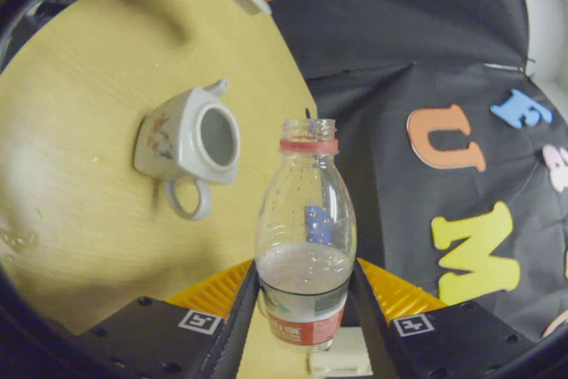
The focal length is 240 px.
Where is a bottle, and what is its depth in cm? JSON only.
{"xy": [306, 218], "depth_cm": 11.3}
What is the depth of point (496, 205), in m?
0.616
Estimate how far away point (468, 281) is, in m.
0.523
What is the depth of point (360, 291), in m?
0.115
